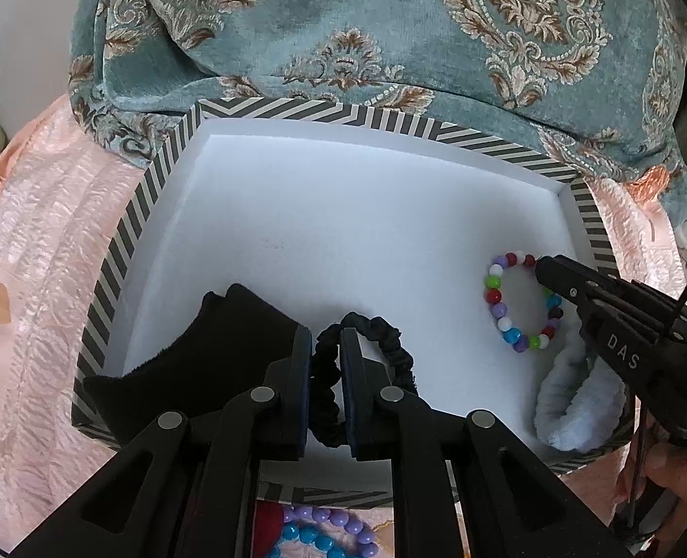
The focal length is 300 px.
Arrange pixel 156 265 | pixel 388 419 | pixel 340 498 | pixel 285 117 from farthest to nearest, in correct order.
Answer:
pixel 285 117 → pixel 156 265 → pixel 340 498 → pixel 388 419

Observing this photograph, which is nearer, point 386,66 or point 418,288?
point 418,288

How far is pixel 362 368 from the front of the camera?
0.303ft

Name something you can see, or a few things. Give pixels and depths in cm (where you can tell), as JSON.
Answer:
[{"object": "teal patterned cushion", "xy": [375, 23], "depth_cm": 18.8}, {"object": "white fluffy band", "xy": [569, 411]}, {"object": "black scrunchie", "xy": [390, 343], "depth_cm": 14.8}, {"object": "striped-rim box", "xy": [375, 117], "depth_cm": 19.0}]

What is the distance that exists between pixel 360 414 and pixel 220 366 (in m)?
0.061

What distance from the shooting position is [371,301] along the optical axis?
0.164 m

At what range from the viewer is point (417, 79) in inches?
8.60

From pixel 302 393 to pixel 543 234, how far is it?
8.68 inches

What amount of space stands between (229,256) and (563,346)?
22.8cm

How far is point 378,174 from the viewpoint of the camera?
0.200 meters

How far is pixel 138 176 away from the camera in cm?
18.7

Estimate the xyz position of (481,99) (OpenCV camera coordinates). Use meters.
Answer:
(0.137, -0.171, 0.230)

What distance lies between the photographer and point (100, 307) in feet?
0.374

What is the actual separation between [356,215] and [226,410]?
14.4 centimetres

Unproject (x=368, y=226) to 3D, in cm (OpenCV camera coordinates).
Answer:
(1.5, -3.2, 18.3)

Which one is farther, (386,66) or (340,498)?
(386,66)

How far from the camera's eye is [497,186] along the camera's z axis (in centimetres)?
21.2

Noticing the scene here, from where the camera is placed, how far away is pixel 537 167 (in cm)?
20.4
